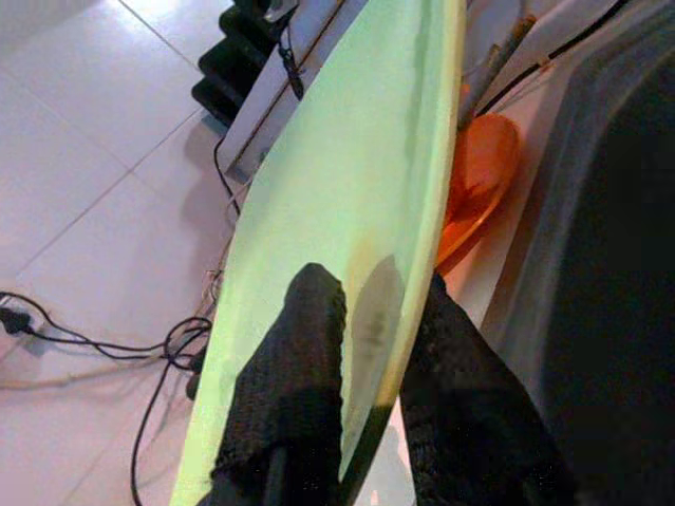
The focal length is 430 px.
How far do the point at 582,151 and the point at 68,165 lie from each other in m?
0.749

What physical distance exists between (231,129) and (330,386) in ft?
2.350

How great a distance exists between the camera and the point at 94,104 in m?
0.746

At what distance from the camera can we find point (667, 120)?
0.267 meters

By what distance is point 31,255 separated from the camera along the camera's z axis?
63.5cm

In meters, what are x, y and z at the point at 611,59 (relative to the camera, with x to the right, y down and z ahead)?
(0.205, -0.145, 0.311)

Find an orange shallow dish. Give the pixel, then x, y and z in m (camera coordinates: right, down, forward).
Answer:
(481,180), at (0.112, -0.057, 0.328)

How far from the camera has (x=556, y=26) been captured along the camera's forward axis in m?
0.381

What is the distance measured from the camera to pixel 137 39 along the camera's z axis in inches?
32.16

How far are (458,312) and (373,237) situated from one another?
56mm

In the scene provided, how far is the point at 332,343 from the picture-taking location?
0.069 meters

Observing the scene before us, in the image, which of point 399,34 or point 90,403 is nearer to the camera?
point 399,34

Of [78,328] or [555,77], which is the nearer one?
[555,77]

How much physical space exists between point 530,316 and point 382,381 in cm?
16.3

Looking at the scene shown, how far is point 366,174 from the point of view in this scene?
0.144 m

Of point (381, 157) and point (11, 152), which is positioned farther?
point (11, 152)

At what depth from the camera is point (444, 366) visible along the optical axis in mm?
66

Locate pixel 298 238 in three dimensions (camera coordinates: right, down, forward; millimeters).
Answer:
(-18, -7, 191)
